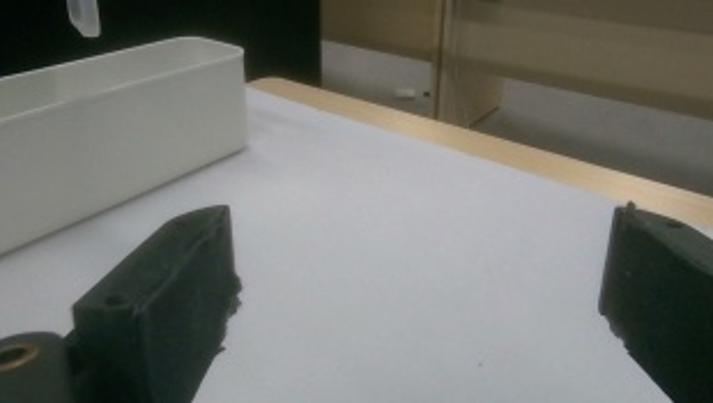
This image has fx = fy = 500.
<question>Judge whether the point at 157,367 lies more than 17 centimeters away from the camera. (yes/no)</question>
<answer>No</answer>
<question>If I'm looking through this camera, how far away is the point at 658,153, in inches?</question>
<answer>81.3 inches</answer>
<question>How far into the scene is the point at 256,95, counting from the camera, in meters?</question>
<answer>0.621 meters</answer>
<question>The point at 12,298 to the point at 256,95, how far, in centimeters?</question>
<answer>36.8 centimeters</answer>
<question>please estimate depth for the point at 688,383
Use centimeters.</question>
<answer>7.6 centimeters</answer>
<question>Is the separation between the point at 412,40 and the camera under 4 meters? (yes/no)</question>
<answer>Yes</answer>
